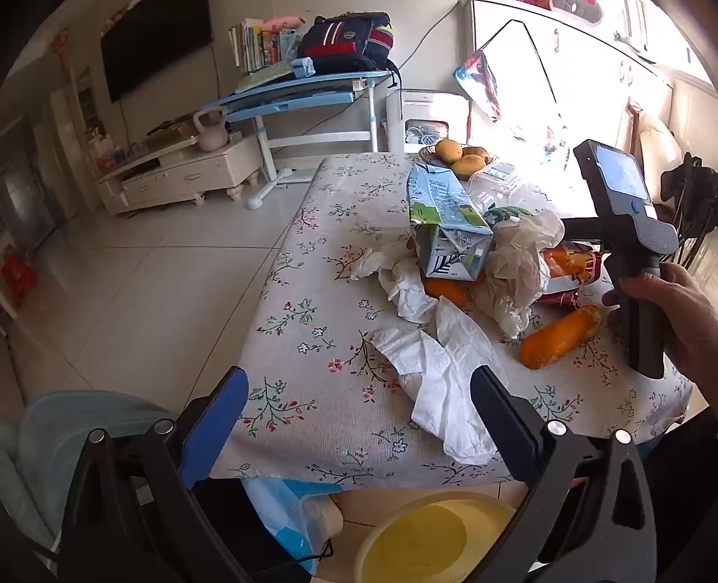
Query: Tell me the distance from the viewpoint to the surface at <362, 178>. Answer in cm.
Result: 41
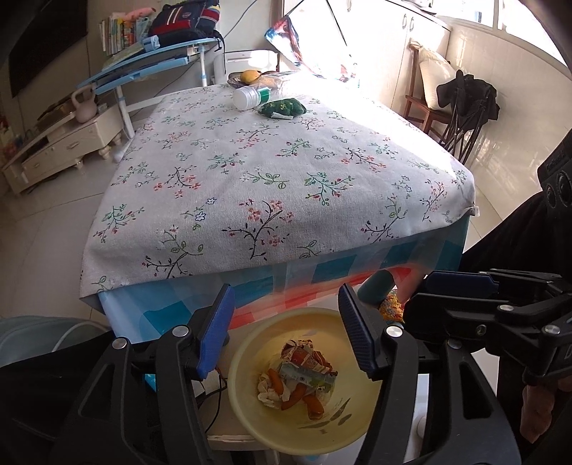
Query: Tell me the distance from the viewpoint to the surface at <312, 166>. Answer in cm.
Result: 22
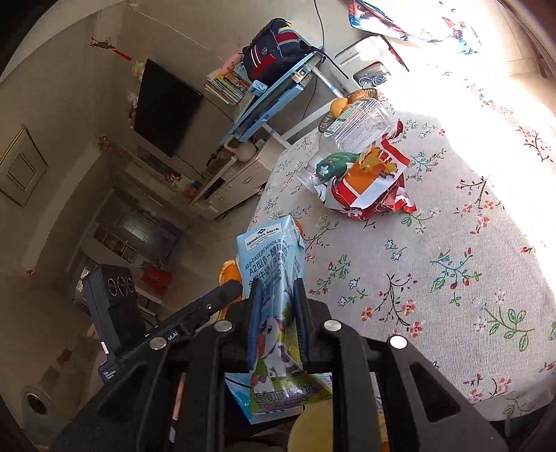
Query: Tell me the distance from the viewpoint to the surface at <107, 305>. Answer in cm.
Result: 13
